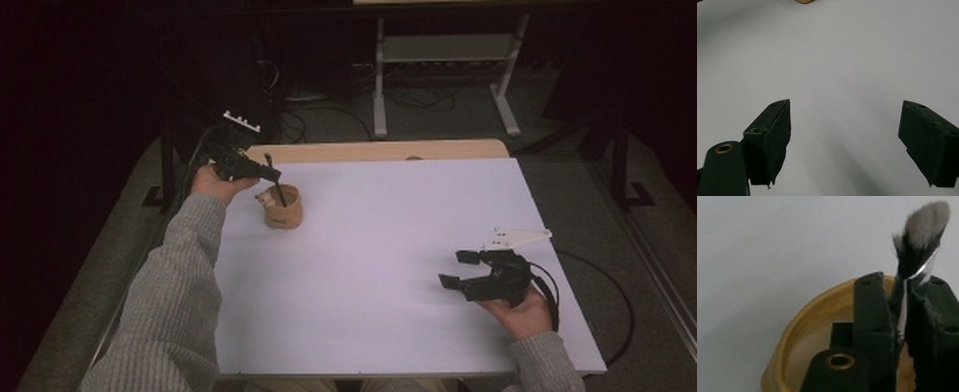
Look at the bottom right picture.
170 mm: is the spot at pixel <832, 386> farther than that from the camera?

No.

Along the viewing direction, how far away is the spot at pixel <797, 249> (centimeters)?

24.7 cm.

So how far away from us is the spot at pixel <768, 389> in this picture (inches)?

8.3 in.

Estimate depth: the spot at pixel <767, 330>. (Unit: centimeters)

22.8 cm.

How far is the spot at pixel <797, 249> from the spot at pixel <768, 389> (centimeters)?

9.1 cm.

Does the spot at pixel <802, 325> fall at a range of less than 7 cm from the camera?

No.

